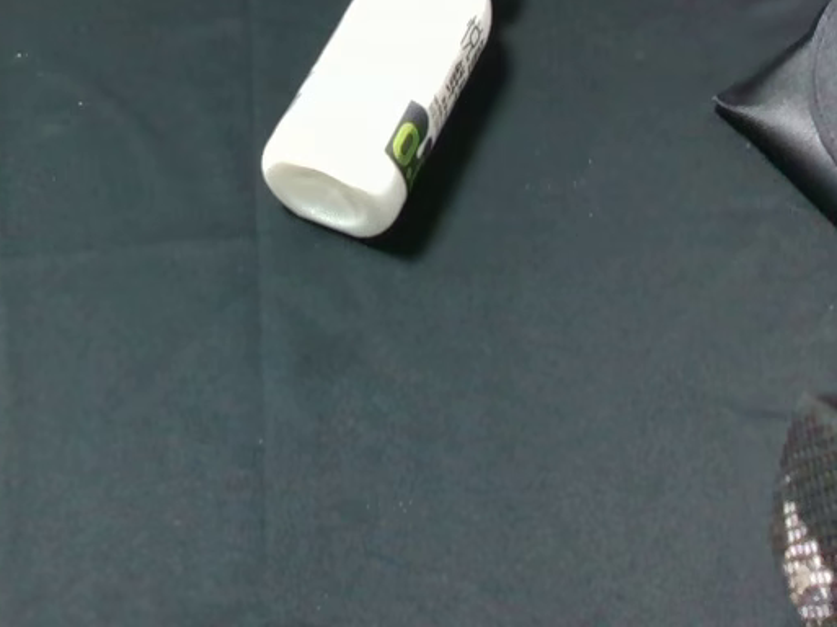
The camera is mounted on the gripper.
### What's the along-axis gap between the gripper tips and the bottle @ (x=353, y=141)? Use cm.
24.8 cm

